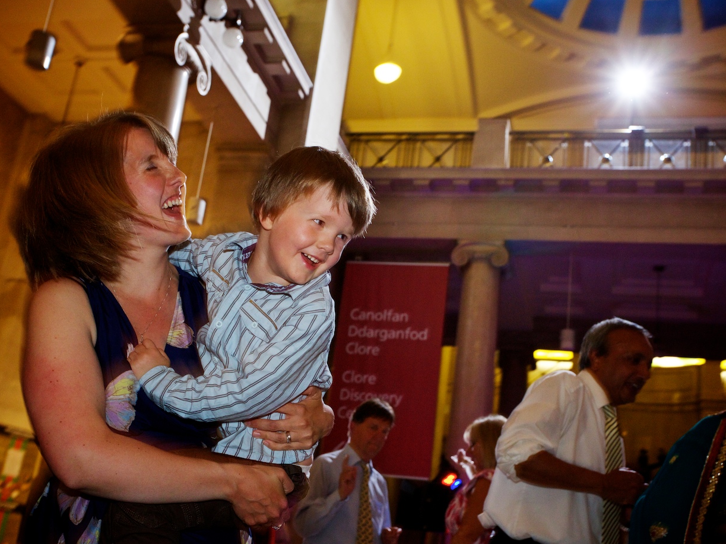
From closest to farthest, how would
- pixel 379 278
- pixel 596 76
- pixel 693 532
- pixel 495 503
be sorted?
1. pixel 693 532
2. pixel 495 503
3. pixel 379 278
4. pixel 596 76

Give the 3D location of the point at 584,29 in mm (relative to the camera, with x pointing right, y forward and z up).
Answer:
(4999, 15448, 5468)

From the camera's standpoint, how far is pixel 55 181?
1.59 m

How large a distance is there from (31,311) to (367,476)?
4.40 meters

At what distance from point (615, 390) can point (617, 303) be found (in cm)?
1188

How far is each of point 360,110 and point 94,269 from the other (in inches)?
600

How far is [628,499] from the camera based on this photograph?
3.03m

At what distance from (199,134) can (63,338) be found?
797 cm

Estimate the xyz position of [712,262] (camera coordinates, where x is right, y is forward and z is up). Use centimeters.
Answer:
(639, 1252, 17)

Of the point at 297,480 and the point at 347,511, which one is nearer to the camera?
the point at 297,480

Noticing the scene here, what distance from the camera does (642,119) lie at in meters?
15.9

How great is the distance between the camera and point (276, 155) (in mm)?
2293

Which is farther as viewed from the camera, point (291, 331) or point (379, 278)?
point (379, 278)

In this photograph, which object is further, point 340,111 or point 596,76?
point 596,76

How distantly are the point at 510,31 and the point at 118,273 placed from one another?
14717 millimetres

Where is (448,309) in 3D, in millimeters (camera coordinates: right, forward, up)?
(2053, 16464, -912)

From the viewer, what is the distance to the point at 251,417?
5.42 ft

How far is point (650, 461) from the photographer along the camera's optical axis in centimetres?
1877

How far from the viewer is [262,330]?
5.55 ft

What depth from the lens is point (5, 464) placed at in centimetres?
851

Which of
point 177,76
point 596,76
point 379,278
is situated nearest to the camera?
point 177,76

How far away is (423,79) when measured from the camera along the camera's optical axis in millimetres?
15380

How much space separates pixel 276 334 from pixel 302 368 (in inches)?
4.5
